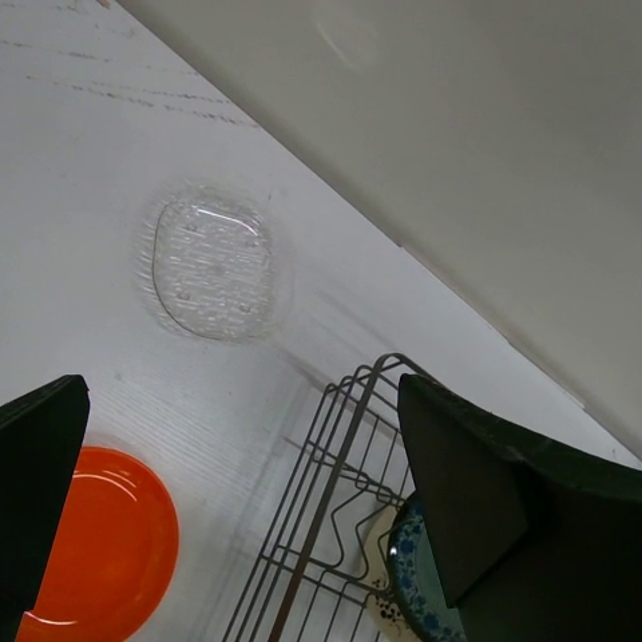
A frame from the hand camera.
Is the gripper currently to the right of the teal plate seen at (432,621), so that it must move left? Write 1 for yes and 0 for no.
0

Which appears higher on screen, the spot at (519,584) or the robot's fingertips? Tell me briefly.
The robot's fingertips are higher in the picture.

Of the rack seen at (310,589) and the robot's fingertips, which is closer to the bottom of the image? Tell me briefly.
The rack seen at (310,589) is nearer the bottom of the image than the robot's fingertips.

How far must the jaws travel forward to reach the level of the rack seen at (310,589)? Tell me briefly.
Around 0.037 m to go.

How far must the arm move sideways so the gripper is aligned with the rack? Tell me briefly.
Close to 0.055 m right.

